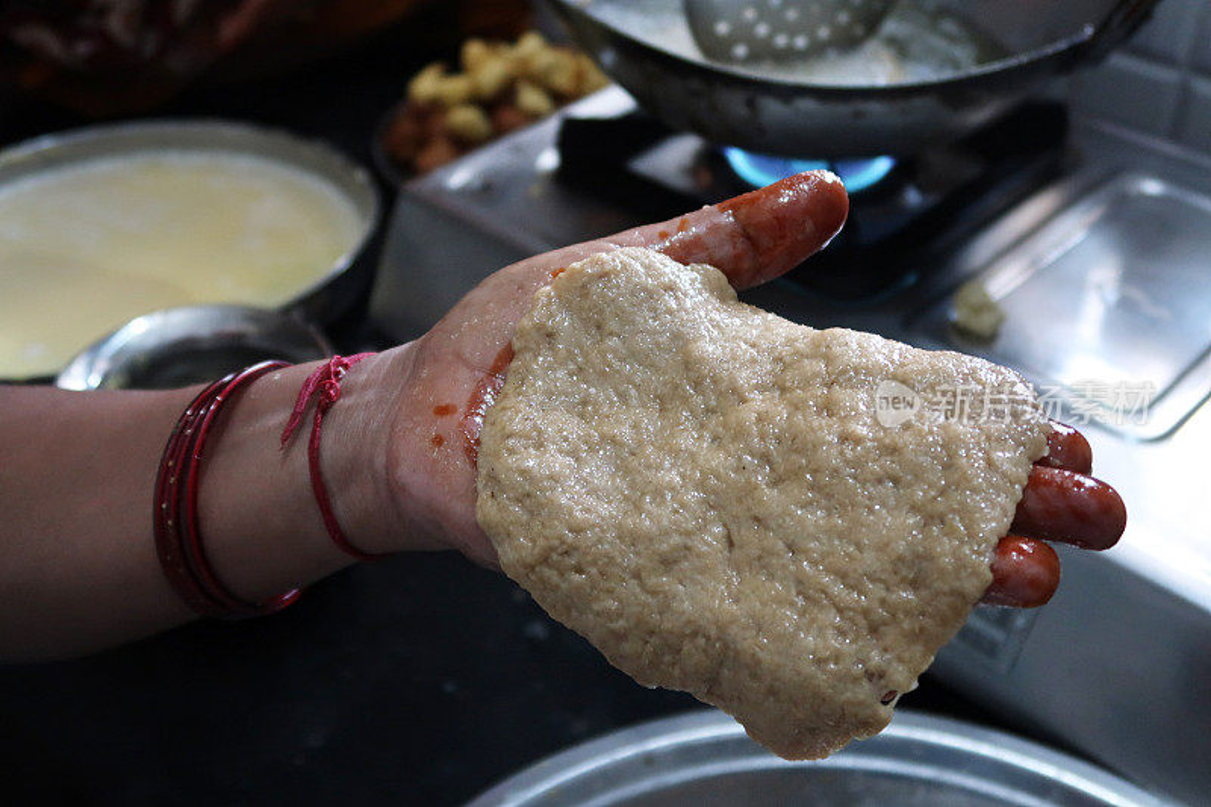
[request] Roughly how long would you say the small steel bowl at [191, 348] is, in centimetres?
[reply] 9.2
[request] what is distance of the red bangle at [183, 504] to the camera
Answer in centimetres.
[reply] 41.9
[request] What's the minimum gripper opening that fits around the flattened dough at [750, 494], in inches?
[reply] 5.1
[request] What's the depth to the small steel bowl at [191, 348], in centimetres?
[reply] 51.7
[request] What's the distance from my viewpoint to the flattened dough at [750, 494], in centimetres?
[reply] 37.3
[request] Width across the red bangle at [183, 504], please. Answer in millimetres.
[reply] 64
